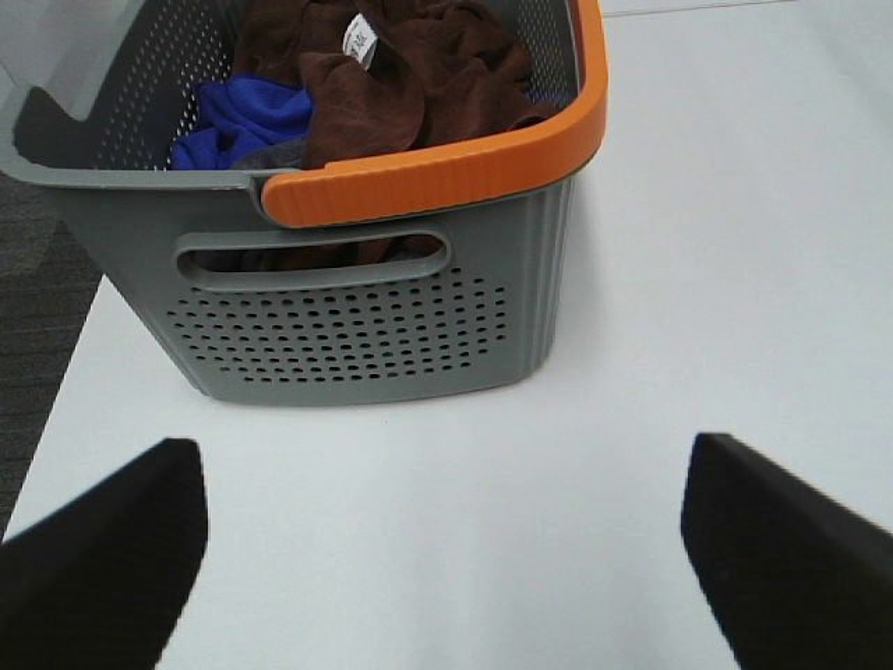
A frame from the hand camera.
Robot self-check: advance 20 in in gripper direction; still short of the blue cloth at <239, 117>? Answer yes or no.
no

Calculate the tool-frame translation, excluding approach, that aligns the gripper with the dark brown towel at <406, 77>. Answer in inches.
left: 0.8 in, up: 2.0 in

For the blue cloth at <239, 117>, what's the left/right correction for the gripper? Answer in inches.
left: 5.2 in

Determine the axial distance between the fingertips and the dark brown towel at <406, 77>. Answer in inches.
14.8 in

